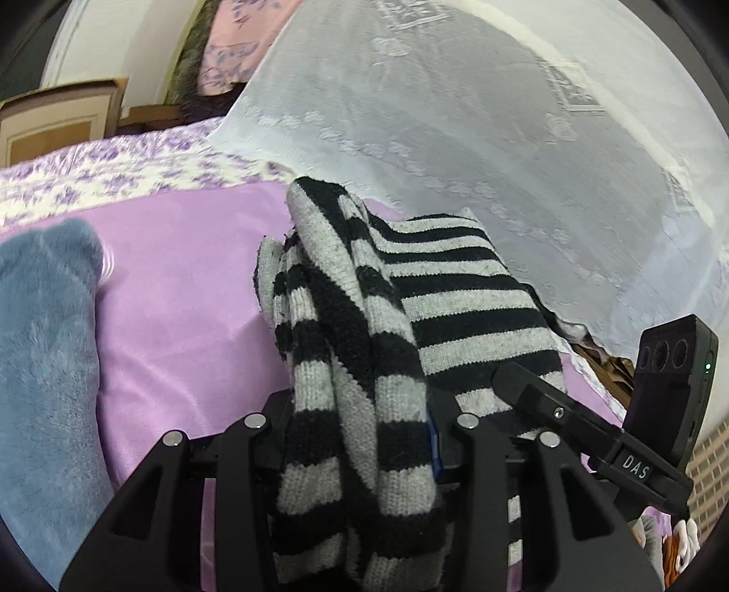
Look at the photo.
**What's the distance from my viewpoint to the black-and-grey striped knit garment at (456, 292)?**
5.7 inches.

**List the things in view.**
In view are a black gripper, a striped knit item, a fluffy blue cloth, a purple sheet, floral-patterned fabric, a sheer white fabric and a wooden-framed piece.

**How far away does the pink bedsheet at (182, 296) sit from the point where this was shot?**
8.4 inches.

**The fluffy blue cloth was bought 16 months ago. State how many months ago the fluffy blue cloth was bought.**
The fluffy blue cloth was bought 16 months ago.

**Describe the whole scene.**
A black gripper is over a surface covered with a plain purple sheet, with a striped knit item bunched up between its jaws. A fluffy blue cloth is on the left, and a sheer white fabric hangs at the upper right. Floral-patterned fabric and a wooden-framed piece are visible in the background.

**Depth reading at the spot at pixel (297, 426)?**
2.7 inches.

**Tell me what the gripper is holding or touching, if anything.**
The gripper is holding a black-and-grey striped knit item.

**Depth to the spot at pixel (423, 199), please.**
25.2 inches.

